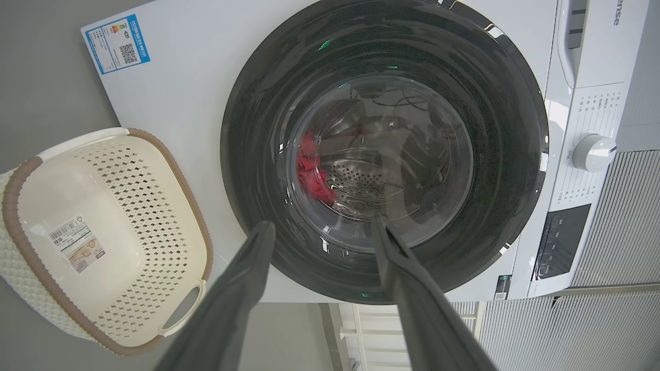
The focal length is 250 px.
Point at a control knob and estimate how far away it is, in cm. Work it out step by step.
Position in the image: (593, 153)
Edges: (589, 172), (599, 134)
Span in pixels = sqrt((599 - 589)^2 + (172 - 134)^2) = 39 px
Actual span ≈ 5.6 cm
Depth = focal length * actual span / span in pixels = 250 * 5.6 / 39 = 35.9 cm
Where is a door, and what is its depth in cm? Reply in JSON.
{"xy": [247, 154], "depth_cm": 39.2}
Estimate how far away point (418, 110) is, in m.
0.384
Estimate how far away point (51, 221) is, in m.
0.346
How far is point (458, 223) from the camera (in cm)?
39.3
